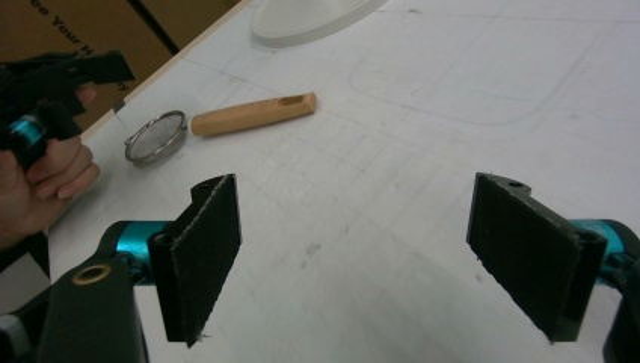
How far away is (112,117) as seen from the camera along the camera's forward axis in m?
0.451

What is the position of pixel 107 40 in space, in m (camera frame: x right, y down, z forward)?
(-0.985, -0.655, 1.515)

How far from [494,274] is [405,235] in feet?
0.240

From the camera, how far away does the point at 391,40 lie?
27.7 cm

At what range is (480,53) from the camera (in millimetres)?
220

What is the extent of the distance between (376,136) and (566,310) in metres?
0.158

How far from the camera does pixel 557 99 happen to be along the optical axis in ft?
0.570

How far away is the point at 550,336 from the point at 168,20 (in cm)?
196.9

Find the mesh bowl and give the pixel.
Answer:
[156,136]

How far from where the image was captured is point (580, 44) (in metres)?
0.190

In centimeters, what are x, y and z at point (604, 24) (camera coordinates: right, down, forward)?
(16.7, -9.1, 19.1)

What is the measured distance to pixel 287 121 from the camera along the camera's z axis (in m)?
0.267

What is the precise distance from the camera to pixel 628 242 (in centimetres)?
7.0

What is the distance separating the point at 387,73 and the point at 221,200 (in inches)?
7.82

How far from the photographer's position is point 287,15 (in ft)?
1.256

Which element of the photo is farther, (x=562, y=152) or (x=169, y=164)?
(x=169, y=164)

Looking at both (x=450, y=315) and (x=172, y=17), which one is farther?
(x=172, y=17)

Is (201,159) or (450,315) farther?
(201,159)
